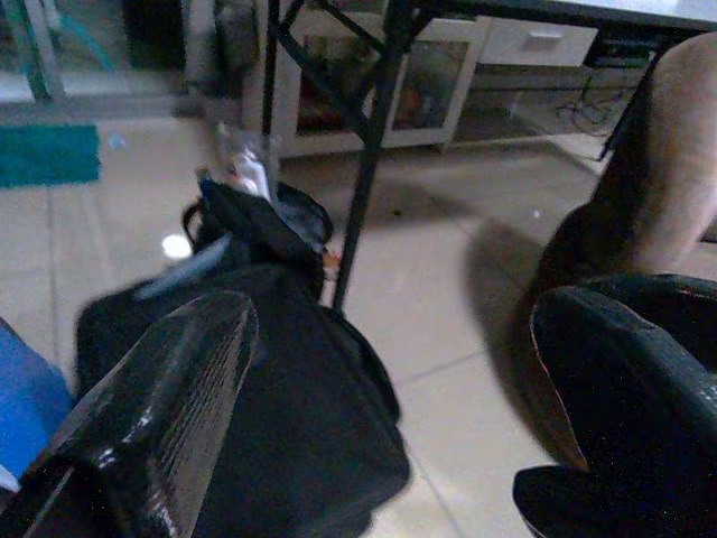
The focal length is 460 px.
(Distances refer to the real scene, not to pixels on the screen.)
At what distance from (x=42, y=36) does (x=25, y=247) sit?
618 mm

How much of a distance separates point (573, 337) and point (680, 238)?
76.0 centimetres

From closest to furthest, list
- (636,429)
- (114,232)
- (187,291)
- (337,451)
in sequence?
(636,429) < (337,451) < (187,291) < (114,232)

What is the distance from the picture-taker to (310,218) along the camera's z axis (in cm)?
100.8

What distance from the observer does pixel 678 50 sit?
723 mm

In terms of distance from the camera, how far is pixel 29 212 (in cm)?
107.9

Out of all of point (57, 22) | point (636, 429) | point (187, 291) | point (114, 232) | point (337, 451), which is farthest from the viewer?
point (57, 22)

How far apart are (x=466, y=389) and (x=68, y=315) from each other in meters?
0.817

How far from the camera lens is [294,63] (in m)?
1.203

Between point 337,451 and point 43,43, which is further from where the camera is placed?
point 43,43

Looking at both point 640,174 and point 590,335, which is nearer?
point 590,335

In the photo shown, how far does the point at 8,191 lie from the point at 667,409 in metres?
1.414

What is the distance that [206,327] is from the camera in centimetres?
7.7

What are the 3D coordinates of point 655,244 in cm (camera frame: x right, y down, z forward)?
(45.0, -3.7, 69.5)

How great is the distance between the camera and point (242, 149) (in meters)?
0.848

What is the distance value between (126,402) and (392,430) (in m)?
0.599

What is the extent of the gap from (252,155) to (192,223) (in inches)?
6.78

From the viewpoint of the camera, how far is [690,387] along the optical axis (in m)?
0.062

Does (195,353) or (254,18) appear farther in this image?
(254,18)

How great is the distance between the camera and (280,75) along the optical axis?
1208 mm

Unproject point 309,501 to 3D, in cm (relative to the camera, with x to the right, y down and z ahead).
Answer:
(-6.3, 27.5, 53.7)

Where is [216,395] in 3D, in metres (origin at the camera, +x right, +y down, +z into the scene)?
(-0.025, 0.021, 0.076)

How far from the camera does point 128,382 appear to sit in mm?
64
